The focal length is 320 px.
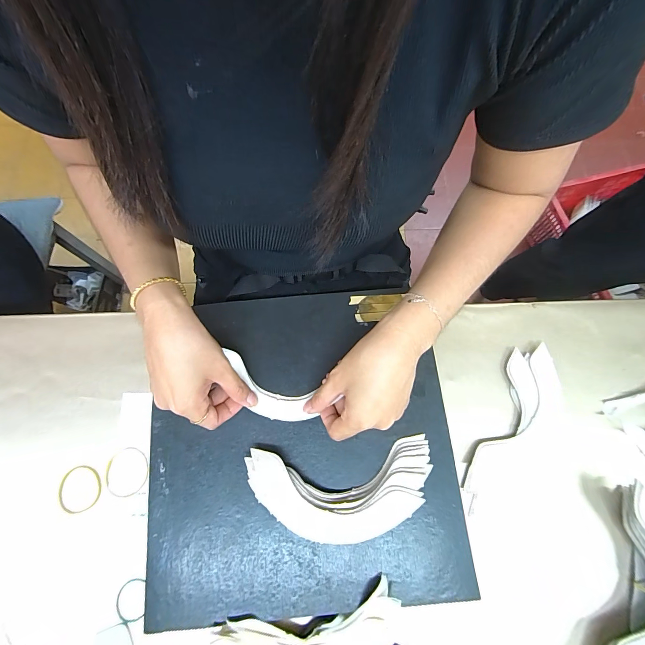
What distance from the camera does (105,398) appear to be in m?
0.361

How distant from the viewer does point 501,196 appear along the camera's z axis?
0.952ft

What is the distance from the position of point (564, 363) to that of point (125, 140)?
45.7cm

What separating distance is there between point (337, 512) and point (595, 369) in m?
0.334

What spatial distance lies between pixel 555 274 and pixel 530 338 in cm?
60.6

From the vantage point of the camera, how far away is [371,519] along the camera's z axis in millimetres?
284

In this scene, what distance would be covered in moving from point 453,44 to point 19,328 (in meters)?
0.508

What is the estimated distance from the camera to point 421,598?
0.280 m

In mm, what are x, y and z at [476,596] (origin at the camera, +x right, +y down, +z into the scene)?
(136, 243, 281)

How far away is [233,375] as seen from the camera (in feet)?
0.996

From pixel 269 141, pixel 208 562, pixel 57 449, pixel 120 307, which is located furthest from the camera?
pixel 120 307

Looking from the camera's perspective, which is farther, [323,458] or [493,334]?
[493,334]

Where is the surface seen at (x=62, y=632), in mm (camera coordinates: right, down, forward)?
(-244, 292, 298)

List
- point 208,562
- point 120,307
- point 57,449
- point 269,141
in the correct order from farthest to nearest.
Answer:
1. point 120,307
2. point 57,449
3. point 208,562
4. point 269,141

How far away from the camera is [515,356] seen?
0.365 m

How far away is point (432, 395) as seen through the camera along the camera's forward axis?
339 millimetres

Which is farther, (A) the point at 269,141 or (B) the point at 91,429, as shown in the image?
(B) the point at 91,429

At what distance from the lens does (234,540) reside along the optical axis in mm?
297

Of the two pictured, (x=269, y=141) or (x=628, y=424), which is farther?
(x=628, y=424)

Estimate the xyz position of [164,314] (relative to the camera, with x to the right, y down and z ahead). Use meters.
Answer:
(-0.134, -0.007, 0.269)

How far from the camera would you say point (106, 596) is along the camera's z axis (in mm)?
302

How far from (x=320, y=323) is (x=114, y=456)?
263mm

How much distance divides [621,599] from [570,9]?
458 mm
